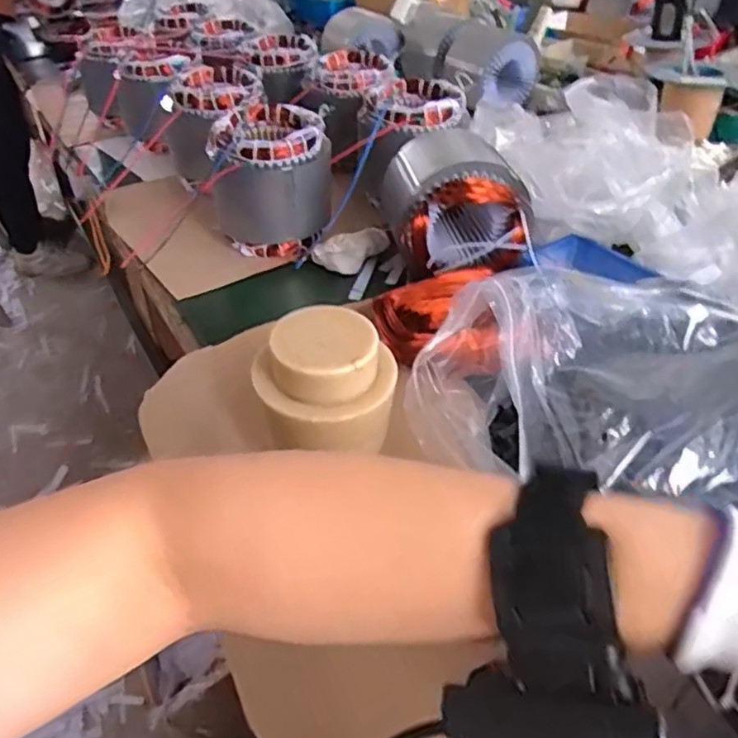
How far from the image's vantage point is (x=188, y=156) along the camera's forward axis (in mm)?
1141

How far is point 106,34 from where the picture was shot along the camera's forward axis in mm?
1205

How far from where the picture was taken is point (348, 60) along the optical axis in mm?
1078

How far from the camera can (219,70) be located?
0.999 meters

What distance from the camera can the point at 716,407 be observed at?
0.500 meters

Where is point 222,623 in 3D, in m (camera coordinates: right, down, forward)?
(-0.057, 0.097, 0.253)

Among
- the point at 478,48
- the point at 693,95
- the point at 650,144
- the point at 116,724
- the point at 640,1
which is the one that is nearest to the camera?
the point at 650,144

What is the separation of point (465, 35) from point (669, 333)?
1.027 meters

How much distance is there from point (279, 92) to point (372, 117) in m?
0.246

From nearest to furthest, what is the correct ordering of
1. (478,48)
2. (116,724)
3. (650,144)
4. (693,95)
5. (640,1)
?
(650,144) → (693,95) → (116,724) → (478,48) → (640,1)

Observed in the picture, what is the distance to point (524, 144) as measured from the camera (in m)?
0.735

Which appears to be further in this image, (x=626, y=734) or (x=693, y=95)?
(x=693, y=95)

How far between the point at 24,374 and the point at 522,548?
2214 millimetres

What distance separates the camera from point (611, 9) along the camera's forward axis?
5.457ft

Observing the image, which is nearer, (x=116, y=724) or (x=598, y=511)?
(x=598, y=511)

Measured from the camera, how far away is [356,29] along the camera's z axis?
142.4cm

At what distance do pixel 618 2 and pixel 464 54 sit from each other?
651 millimetres

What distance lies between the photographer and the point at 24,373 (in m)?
2.064

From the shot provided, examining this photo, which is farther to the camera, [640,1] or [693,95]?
[640,1]

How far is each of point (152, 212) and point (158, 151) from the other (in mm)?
209

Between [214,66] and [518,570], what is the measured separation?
102.4 centimetres

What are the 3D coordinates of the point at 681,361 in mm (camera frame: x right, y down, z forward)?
(248, -9, 532)

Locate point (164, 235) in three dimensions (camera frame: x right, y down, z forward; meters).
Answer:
(-0.280, -0.183, 0.835)
